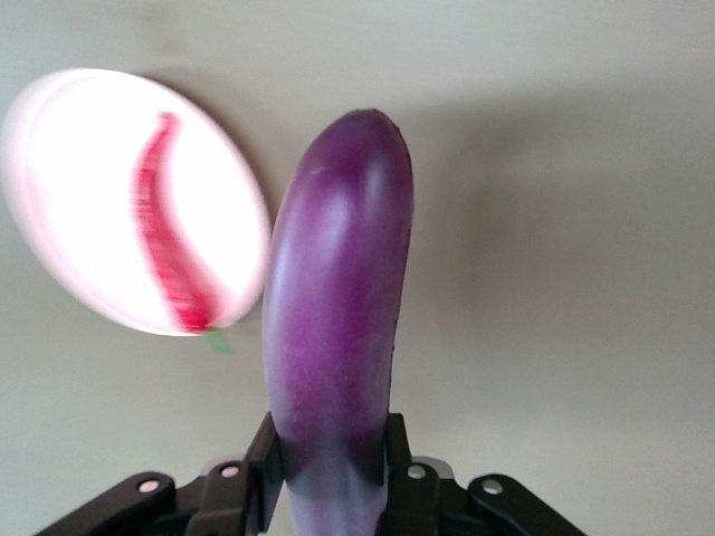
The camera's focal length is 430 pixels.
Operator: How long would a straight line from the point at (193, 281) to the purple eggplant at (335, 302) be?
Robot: About 255 millimeters
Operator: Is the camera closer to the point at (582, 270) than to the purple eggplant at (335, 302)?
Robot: No
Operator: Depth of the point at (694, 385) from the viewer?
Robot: About 298 millimeters
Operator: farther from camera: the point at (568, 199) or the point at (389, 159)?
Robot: The point at (568, 199)
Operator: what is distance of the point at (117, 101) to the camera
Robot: About 285 millimeters
